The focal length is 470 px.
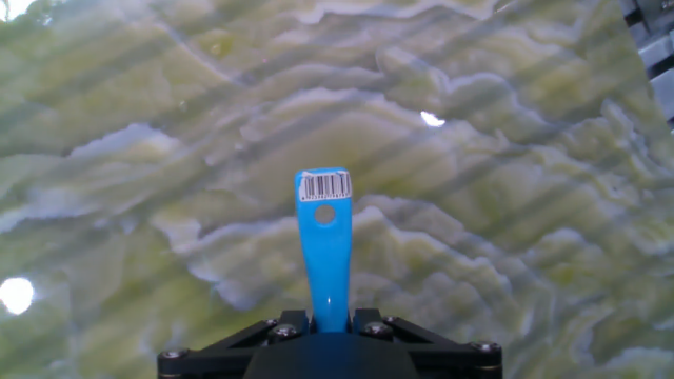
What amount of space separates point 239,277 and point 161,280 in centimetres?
4.6

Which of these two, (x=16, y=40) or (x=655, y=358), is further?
(x=655, y=358)

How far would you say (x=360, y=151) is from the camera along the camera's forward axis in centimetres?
30.2

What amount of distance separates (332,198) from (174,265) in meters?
0.175

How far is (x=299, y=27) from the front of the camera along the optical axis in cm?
29.2

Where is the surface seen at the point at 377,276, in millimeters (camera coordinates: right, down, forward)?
(24, 59, 308)

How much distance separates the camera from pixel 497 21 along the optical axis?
1.024 feet

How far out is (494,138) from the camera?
31.6 cm

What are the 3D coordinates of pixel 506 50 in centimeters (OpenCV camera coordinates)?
(10.9, -8.9, 31.4)

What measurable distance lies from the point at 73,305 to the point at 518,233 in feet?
0.928

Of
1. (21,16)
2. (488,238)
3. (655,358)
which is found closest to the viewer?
(21,16)

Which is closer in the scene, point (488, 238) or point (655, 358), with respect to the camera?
point (488, 238)

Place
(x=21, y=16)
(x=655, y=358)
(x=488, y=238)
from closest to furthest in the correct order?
(x=21, y=16)
(x=488, y=238)
(x=655, y=358)

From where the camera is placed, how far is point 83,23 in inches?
10.70

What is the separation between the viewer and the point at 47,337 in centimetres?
27.8

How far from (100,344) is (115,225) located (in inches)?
2.81

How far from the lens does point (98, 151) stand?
0.277m

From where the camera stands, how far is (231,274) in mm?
293

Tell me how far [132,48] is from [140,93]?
2.6 cm

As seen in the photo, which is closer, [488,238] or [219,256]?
[219,256]

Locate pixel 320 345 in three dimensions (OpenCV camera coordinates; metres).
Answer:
(-0.005, 0.040, 0.120)

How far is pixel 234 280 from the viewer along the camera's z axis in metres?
0.294

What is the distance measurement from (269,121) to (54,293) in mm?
160
